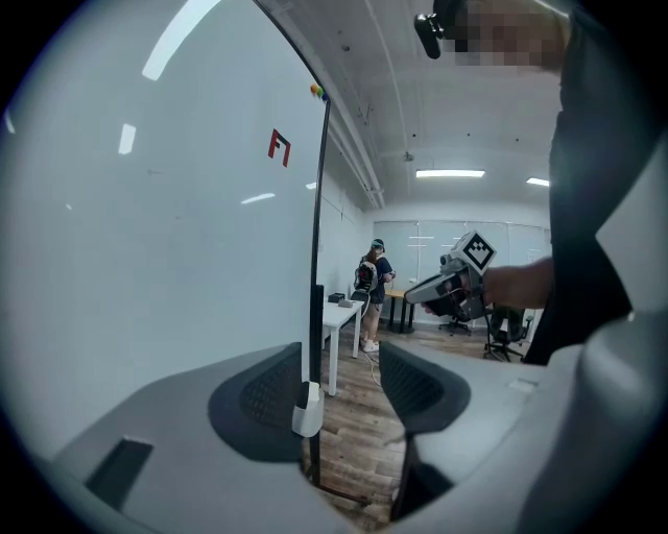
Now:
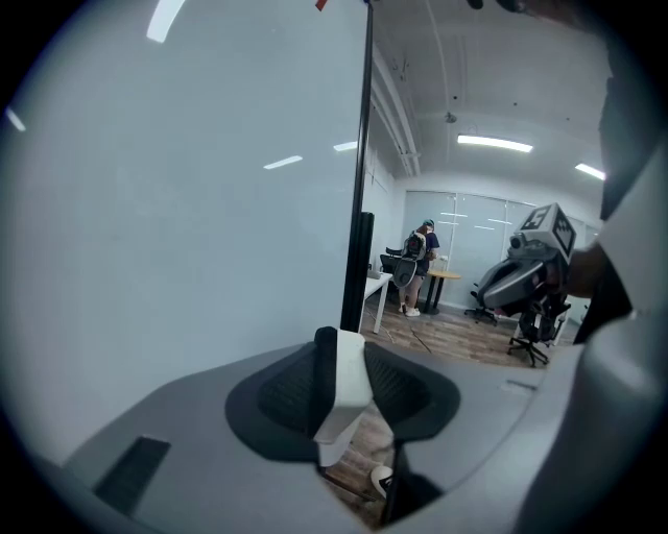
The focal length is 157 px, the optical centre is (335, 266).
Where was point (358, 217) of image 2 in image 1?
[314, 288]
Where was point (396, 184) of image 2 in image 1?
[364, 216]
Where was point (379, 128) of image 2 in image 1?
[346, 170]
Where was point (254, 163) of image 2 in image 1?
[269, 291]
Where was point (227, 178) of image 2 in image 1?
[262, 300]
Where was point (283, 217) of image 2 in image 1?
[279, 305]
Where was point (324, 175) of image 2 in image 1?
[294, 280]
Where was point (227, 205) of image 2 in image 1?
[263, 308]
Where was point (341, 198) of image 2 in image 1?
[303, 284]
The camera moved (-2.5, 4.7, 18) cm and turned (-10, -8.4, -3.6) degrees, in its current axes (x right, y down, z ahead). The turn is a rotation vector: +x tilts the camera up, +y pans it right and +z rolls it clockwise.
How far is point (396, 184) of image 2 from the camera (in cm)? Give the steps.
Match in image 1: (364, 216)
Lens distortion: too large to triangulate
Estimated depth: about 313.1 cm
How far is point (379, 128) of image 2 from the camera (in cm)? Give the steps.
Match in image 1: (346, 170)
Lens distortion: too large to triangulate
Estimated depth: about 218.1 cm
